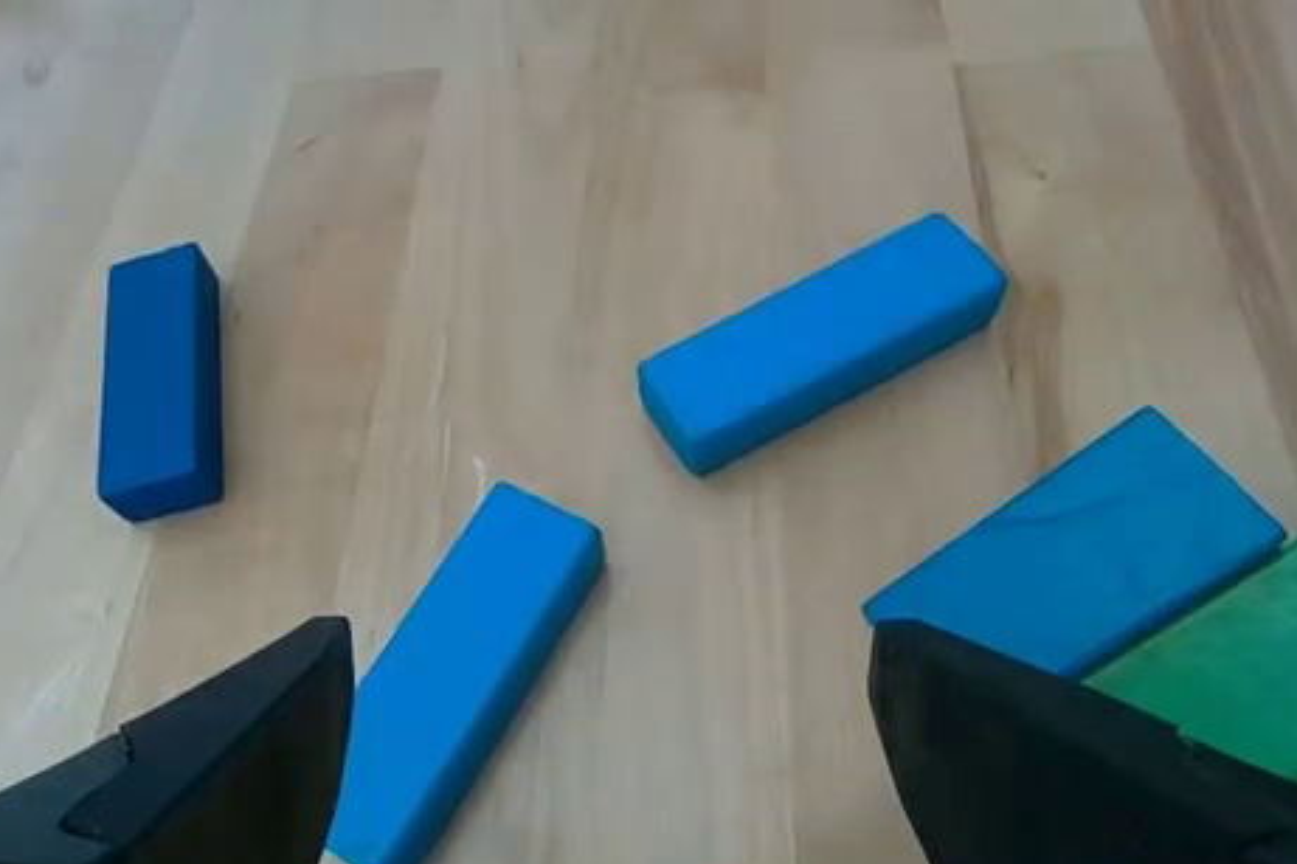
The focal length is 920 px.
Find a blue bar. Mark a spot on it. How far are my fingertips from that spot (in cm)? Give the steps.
Where the fingertips would meet: pixel (608, 674), depth ≈ 11.0 cm
Blue bar: pixel (476, 679), depth ≈ 16.6 cm
Forward = object depth − fingertip depth = 16.6 − 11.0 = 5.6 cm
Right of the fingertips ≈ -1.9 cm
Down from the fingertips ≈ 1.1 cm
Straight-line distance = √(forward² + right² + down²) = √(5.6² + (-1.9)² + 1.1²) = 6.0 cm
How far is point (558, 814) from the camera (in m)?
0.166
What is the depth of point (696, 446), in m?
0.183
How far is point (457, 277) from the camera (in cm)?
23.2
